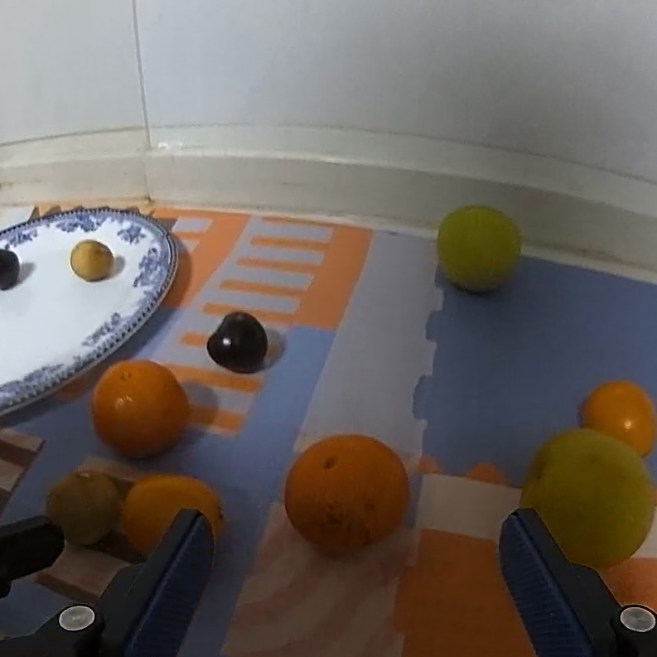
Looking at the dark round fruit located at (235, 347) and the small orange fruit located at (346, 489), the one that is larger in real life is the small orange fruit.
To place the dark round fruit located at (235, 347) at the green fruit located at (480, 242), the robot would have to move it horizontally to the right in the image.
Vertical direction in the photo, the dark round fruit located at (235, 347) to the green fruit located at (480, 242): up.
